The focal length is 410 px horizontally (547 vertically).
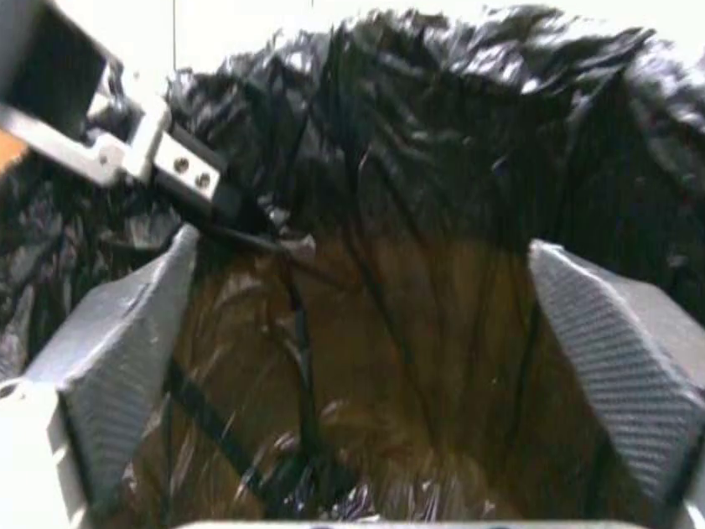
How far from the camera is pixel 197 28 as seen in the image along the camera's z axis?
63.13 inches

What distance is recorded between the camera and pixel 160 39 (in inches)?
62.14

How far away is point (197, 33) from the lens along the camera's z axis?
5.272 ft

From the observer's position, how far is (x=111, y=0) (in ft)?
4.909

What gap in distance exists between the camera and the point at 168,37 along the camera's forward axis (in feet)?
5.191

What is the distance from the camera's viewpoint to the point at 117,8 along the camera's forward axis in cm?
150.7
